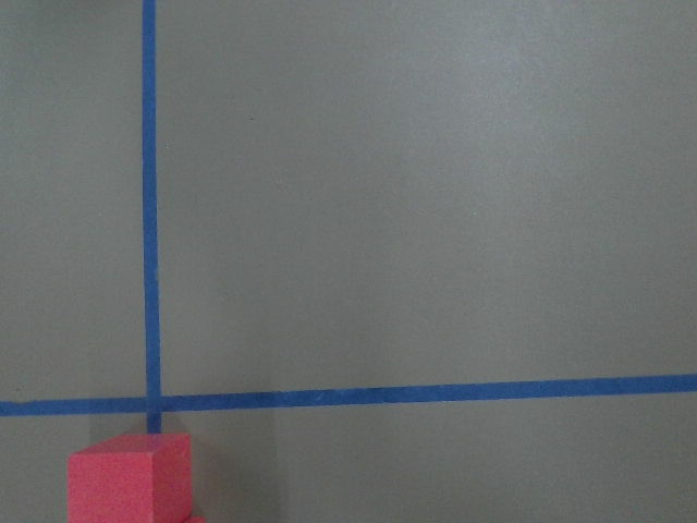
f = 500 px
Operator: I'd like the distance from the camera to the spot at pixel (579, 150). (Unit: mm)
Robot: 315
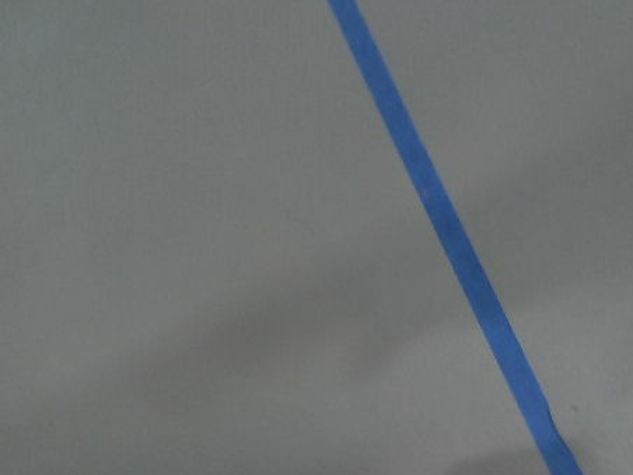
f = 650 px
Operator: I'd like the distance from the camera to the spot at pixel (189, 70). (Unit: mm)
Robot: 273
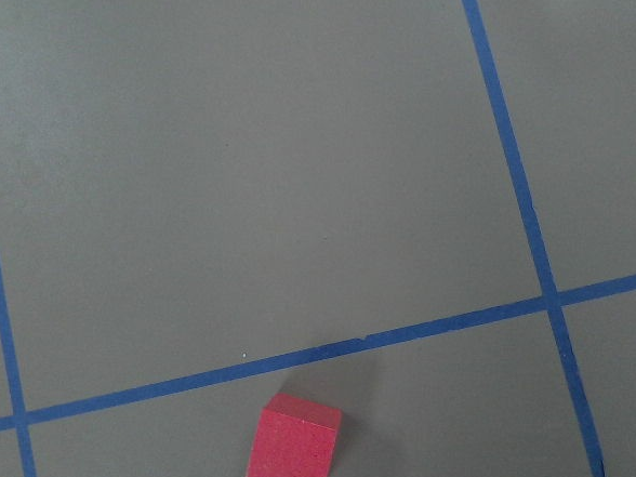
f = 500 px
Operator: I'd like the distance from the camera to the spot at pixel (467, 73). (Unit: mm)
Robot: 364
